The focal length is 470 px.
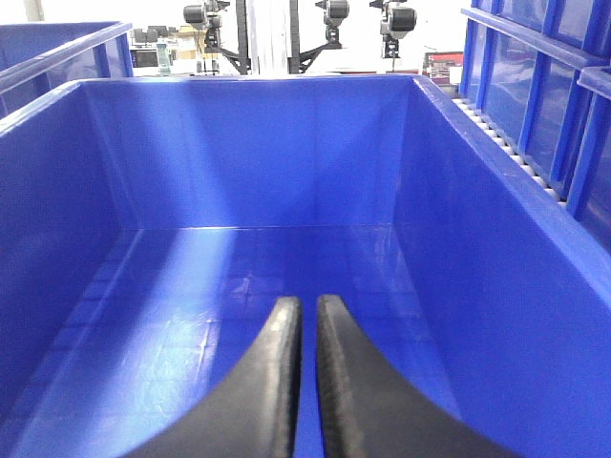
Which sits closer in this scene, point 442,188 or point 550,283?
point 550,283

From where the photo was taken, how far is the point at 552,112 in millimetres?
618

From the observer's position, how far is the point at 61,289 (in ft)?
1.307

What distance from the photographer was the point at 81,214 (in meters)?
0.443

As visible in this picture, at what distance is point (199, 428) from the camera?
6.3 centimetres

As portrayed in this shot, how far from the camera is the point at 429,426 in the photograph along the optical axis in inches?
2.55

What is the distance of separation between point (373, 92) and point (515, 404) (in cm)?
31.3

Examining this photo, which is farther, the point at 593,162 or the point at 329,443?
the point at 593,162

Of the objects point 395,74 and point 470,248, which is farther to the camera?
point 395,74

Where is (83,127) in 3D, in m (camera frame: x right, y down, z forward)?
(-0.210, -0.083, 0.454)

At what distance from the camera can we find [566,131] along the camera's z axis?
1.858 feet

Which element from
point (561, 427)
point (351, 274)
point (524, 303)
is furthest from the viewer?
point (351, 274)

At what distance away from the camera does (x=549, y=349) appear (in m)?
0.209

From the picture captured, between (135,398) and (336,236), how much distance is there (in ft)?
0.851

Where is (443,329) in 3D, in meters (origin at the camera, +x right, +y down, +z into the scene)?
(0.104, 0.086, 0.354)

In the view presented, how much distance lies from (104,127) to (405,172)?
1.007 feet

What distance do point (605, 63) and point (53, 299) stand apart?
56.7cm

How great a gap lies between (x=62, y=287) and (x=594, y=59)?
562mm

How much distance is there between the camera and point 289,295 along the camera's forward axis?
1.412ft

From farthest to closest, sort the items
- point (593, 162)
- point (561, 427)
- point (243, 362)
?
point (593, 162) > point (561, 427) > point (243, 362)

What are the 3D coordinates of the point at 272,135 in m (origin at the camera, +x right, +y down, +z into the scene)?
(-0.032, -0.081, 0.482)

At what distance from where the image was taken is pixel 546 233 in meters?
0.212

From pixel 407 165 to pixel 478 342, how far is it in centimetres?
22.2
